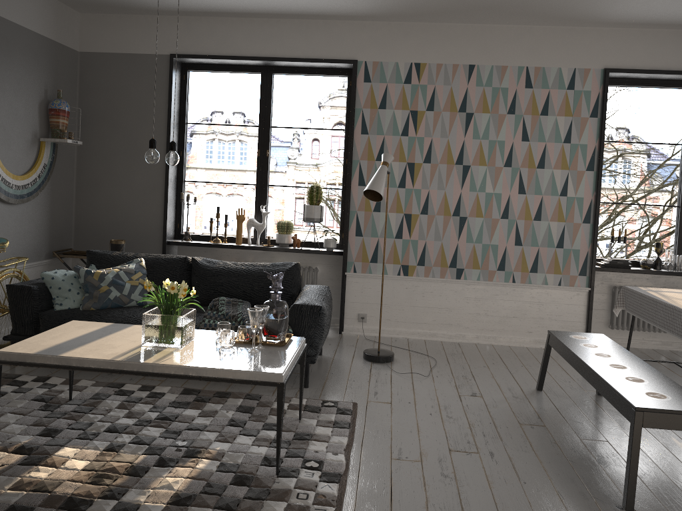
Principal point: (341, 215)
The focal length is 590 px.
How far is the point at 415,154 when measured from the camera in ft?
18.4

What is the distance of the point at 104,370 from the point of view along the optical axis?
9.29 feet

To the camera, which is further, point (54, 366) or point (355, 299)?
point (355, 299)

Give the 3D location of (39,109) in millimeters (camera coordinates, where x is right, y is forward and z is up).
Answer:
(-2687, 5255, 945)

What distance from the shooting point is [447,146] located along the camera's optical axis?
18.3ft

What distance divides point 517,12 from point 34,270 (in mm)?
4844

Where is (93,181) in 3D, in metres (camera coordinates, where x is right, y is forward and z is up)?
(-2.47, 5.88, 0.34)

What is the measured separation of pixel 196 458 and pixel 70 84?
4216mm

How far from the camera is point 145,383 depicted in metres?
4.01

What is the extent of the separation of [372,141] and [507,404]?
2.71 m

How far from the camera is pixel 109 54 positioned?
5817 mm

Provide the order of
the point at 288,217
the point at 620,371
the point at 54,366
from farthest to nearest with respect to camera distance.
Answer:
1. the point at 288,217
2. the point at 620,371
3. the point at 54,366

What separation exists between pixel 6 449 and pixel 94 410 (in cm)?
59

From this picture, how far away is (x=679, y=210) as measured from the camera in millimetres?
5615

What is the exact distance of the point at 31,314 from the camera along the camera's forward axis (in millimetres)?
4249

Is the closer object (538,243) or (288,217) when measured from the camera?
(538,243)

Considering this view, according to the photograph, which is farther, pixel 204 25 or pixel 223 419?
pixel 204 25

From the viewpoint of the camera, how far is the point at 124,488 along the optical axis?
2.60 m

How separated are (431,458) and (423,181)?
2981mm

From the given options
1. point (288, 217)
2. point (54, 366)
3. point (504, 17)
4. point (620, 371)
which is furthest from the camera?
point (288, 217)

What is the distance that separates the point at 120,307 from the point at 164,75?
246cm

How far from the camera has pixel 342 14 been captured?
5432 millimetres

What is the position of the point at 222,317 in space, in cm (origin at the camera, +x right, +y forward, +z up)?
(-85, 423, -73)
